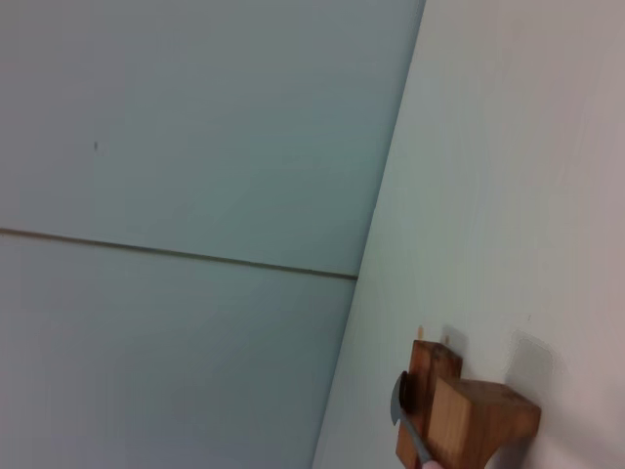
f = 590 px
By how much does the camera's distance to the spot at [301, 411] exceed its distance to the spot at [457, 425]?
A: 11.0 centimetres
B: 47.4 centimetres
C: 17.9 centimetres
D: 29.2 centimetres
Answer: D
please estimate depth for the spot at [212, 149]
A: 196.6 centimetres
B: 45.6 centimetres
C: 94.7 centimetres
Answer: B
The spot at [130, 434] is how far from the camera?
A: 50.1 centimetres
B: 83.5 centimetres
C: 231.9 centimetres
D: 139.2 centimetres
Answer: A
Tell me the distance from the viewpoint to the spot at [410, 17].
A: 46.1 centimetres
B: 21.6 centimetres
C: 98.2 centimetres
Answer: A
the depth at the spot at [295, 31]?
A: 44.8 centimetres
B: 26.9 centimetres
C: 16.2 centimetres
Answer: A
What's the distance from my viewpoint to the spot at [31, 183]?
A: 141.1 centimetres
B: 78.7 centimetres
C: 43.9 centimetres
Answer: C
